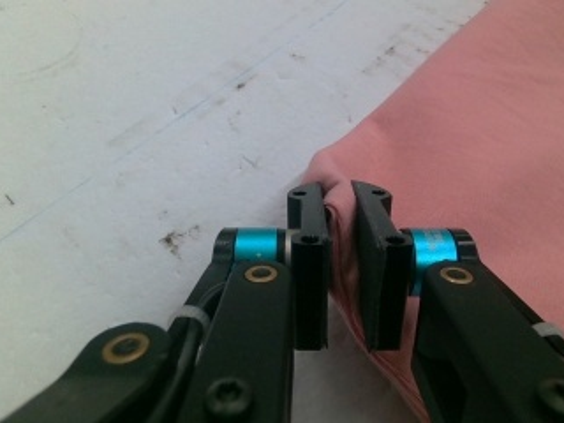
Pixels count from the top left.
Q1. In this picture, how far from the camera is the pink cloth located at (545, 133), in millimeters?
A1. 148

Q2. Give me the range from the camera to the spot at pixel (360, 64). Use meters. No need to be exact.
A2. 0.18

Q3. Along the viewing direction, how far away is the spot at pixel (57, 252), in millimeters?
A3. 125

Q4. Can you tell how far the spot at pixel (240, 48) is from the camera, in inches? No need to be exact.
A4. 7

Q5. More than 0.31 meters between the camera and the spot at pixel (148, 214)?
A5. no

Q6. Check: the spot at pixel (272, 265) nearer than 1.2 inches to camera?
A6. no

